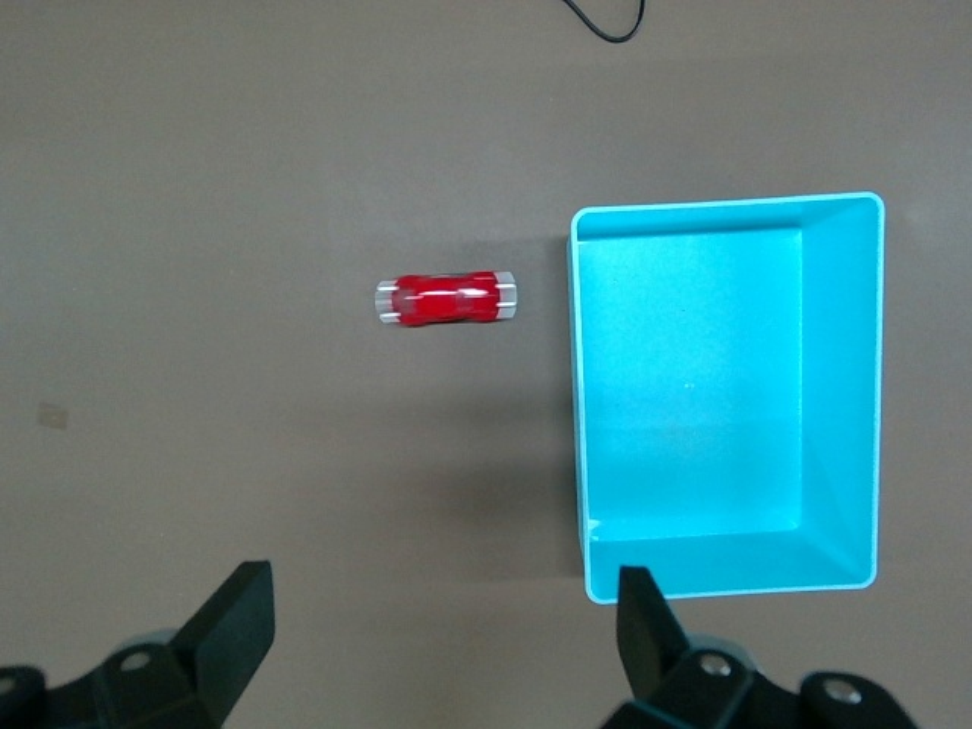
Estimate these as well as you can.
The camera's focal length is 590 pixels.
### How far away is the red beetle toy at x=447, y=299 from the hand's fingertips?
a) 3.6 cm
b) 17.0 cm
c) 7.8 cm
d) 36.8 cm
d) 36.8 cm

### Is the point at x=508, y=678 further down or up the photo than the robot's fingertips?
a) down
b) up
a) down

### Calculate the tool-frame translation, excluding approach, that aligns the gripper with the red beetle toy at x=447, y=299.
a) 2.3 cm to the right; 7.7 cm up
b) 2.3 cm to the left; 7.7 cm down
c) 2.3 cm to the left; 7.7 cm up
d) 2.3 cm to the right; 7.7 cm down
c) 2.3 cm to the left; 7.7 cm up

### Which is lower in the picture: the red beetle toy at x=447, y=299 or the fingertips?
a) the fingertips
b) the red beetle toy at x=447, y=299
a) the fingertips

